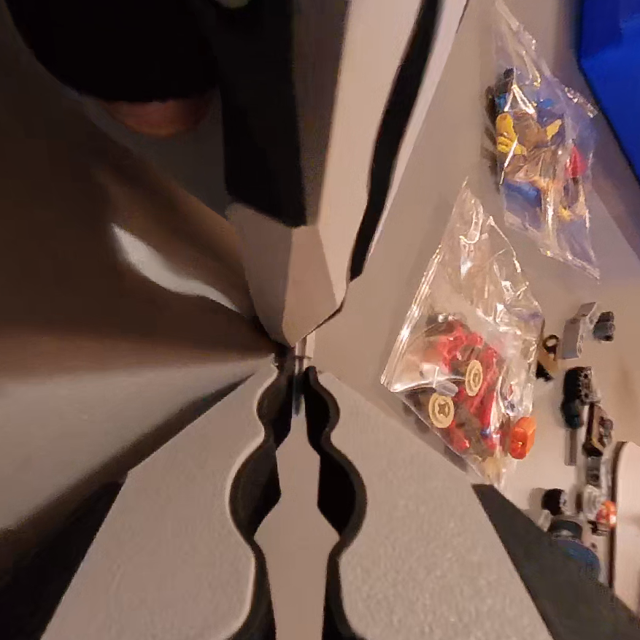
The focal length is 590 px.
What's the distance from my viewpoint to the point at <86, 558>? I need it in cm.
Approximately 7.4 cm
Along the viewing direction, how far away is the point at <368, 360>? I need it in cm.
Approximately 18.5 cm
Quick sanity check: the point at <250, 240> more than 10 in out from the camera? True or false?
False
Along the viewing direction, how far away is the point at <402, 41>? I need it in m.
Approximately 0.091 m
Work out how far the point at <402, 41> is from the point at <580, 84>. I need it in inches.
Approximately 12.8 in
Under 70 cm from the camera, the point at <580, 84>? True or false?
True
